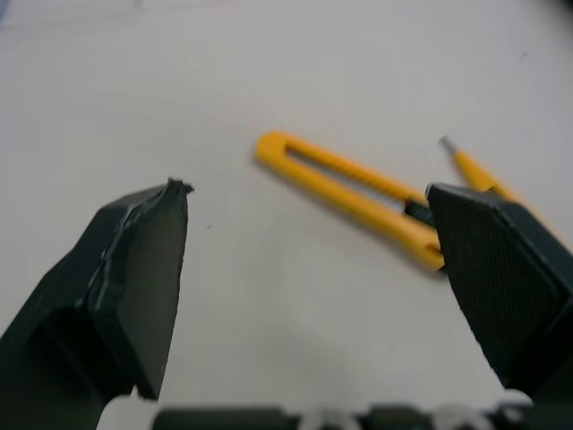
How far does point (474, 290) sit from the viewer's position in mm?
75

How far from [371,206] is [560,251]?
13.6 centimetres

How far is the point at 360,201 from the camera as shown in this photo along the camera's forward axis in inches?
7.78

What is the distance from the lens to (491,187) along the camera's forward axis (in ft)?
0.679

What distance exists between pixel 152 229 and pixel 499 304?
0.070 metres

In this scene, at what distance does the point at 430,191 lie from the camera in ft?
0.322

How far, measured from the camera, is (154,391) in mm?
67

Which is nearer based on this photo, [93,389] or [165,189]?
[93,389]

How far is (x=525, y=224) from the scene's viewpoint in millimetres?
65

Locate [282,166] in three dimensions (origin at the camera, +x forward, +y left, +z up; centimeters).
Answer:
(21.5, 0.2, 2.9)

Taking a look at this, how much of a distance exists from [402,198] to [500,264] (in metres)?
0.137

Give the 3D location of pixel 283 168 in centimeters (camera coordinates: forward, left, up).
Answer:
(21.5, 0.2, 2.7)

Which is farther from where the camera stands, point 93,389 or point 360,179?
point 360,179

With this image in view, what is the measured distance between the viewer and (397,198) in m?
0.202

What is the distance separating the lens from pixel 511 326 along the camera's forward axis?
0.211ft

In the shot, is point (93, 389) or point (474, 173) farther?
point (474, 173)

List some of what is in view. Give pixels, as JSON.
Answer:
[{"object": "utility knife", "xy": [348, 194]}]

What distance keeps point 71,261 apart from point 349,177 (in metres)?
0.172
